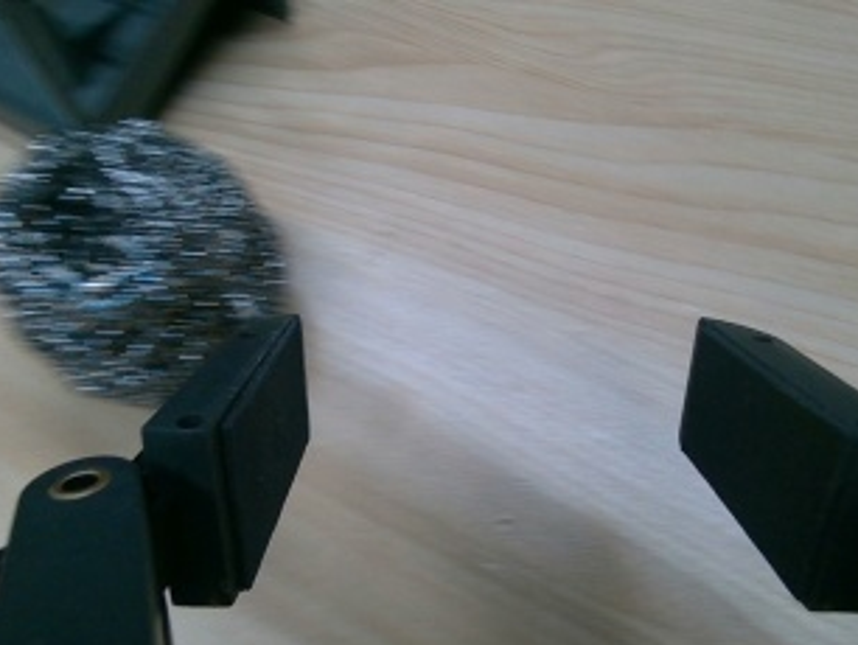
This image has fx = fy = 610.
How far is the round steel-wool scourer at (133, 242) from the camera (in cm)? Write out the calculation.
Real size ≈ 5.6 cm
Opposite edges: (23, 329), (228, 168)
Size in the image = sqrt((228 - 23)^2 + (329 - 168)^2) = 261 px
Depth = focal length * real size / size in the image = 610 * 5.6 / 261 = 13.1 cm
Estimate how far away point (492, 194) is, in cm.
17.8
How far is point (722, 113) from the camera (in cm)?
19.0
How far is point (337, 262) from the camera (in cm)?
16.9
